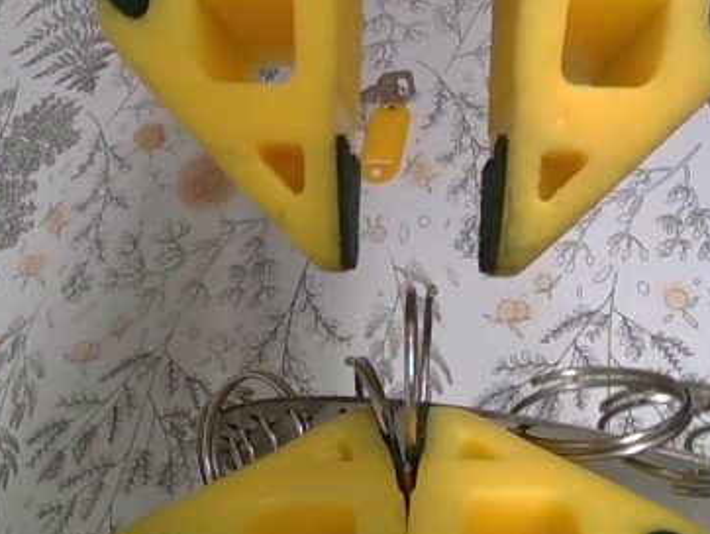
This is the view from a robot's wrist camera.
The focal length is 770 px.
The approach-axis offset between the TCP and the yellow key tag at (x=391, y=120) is 12.0 inches.
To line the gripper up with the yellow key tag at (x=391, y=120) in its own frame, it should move 0.1 inches to the left and 3.1 inches down.
